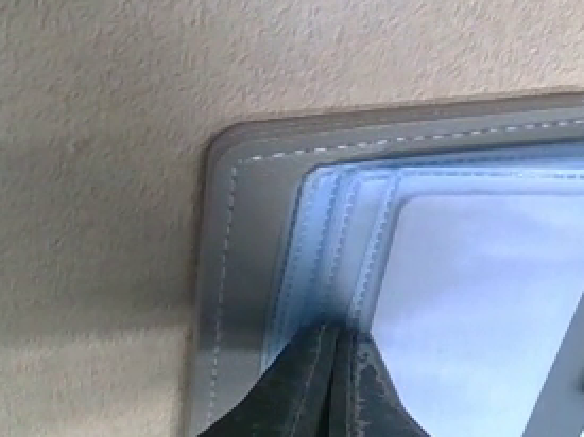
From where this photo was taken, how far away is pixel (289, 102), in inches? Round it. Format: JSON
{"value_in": 5}
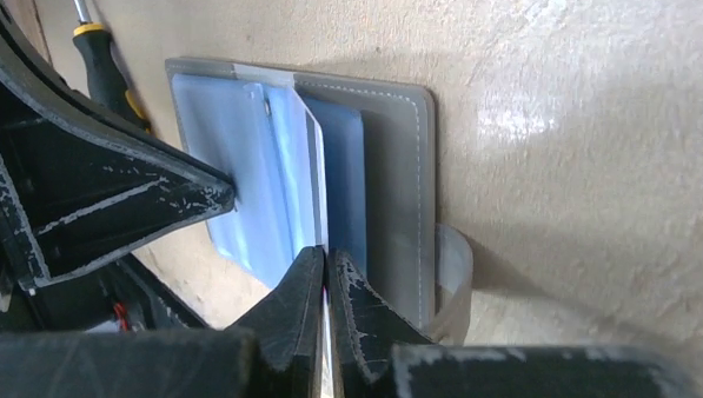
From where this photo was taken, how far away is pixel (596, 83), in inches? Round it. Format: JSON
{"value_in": 4}
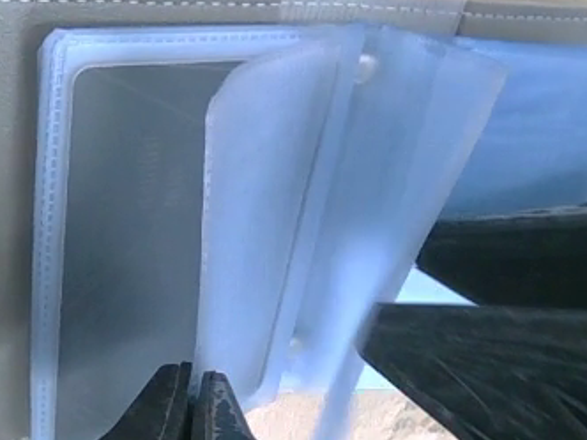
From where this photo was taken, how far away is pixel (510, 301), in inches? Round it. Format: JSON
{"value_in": 7}
